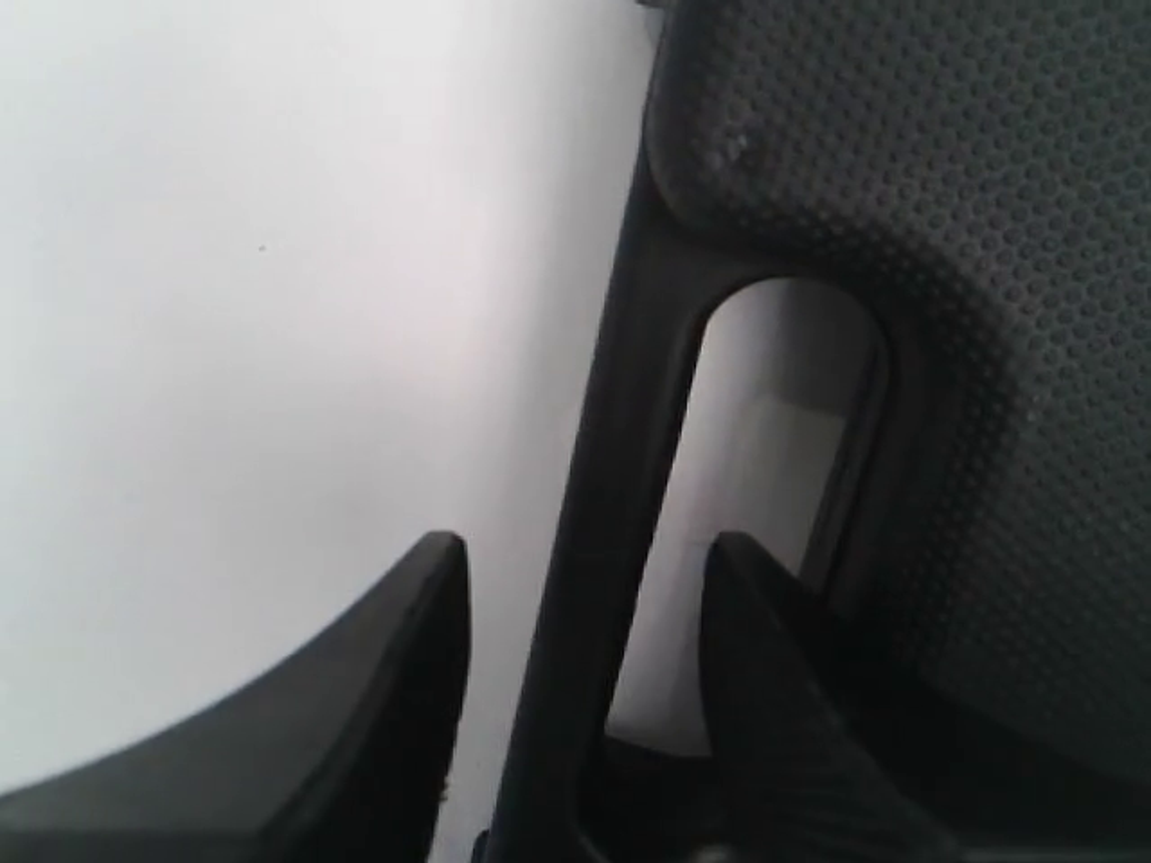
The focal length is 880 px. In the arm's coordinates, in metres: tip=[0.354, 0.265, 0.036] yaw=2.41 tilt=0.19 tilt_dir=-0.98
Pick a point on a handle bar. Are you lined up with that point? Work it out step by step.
Handle bar: pixel (612, 452)
Spot straight below the gripper: (598, 597)
Offset right in the image: about 0.001 m
Offset up in the image: about 0.023 m
Image right, in the arm's axes = (cos(yaw), sin(yaw)) = (cos(2.41), sin(2.41)) = (-0.744, 0.668)
Image up, in the arm's axes = (-sin(yaw), cos(yaw)) = (-0.668, -0.744)
Move = offset right * image right + offset up * image up = 0.001 * (-0.744, 0.668) + 0.023 * (-0.668, -0.744) = (-0.016, -0.016) m
Goal = tip + move = (0.354, 0.265) + (-0.016, -0.016) = (0.338, 0.249) m
Distance to move = sqrt((-0.016)^2 + (-0.016)^2) = 0.023 m
Lined up (within 0.02 m)? 0.023 >= 0.02, so no
